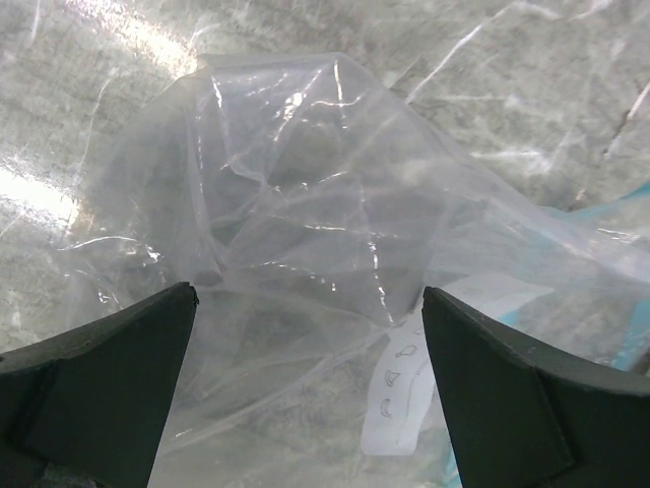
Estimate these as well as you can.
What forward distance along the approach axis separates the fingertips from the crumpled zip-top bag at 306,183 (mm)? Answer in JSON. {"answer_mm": 55}
